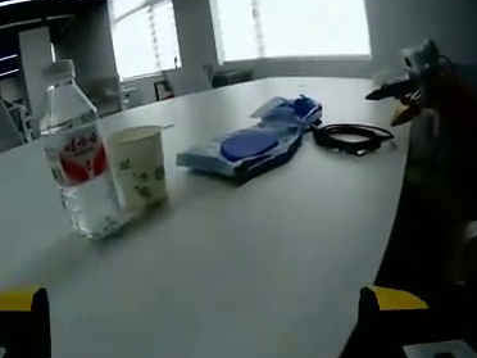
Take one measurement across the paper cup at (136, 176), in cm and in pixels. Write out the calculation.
Actual span: about 10.2 cm
Edge pixels: (132, 127), (140, 211)
Span in pixels = sqrt((140 - 132)^2 + (211 - 127)^2) = 84 px
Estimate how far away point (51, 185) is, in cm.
43.0
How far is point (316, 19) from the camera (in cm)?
219.0
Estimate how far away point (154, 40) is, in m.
3.801
